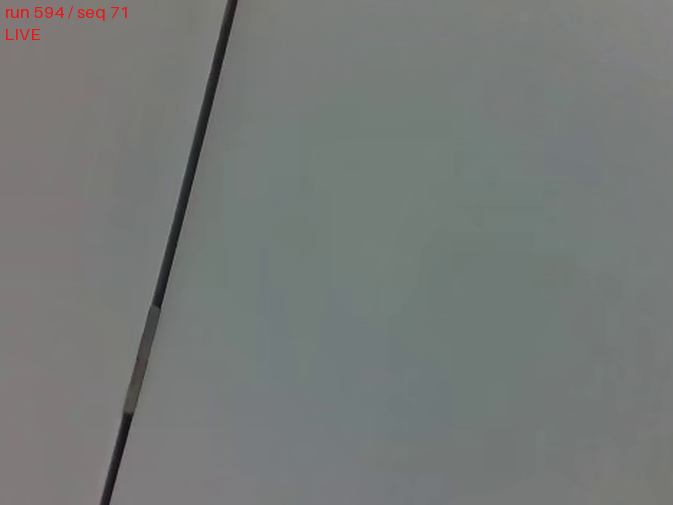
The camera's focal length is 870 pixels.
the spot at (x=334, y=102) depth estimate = 370 mm.
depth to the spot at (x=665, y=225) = 381 mm.
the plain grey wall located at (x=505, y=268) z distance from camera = 372 mm.
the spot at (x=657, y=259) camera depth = 379 mm.
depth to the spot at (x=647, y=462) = 372 mm.
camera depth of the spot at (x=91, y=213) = 361 mm.
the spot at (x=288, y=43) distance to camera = 370 mm.
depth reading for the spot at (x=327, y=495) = 362 mm.
